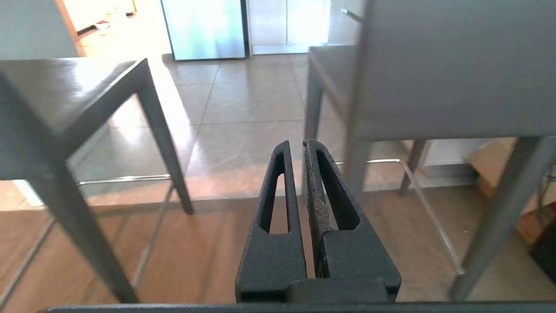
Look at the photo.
- Is point (265, 64) nearer the camera than point (537, 273) is? (Y/N)
- N
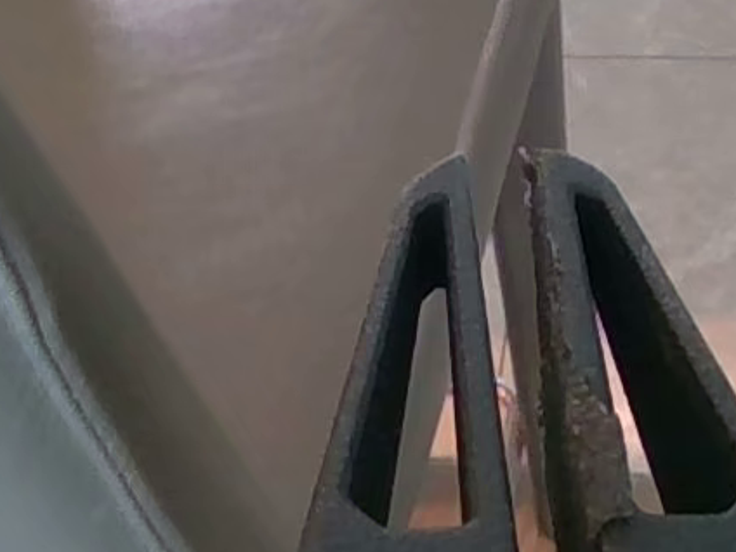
- Is point (117, 162) nearer the camera than point (575, 113) is? (Y/N)
- Y
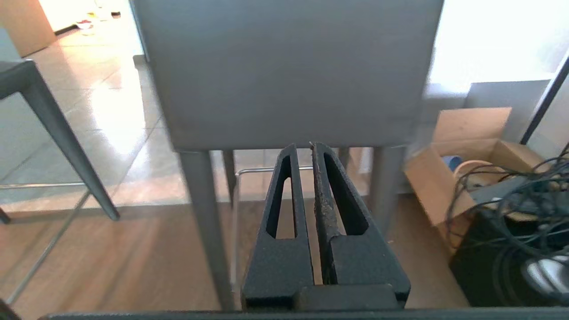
- Is point (393, 23) nearer the camera than point (101, 173) is? (Y/N)
- Y
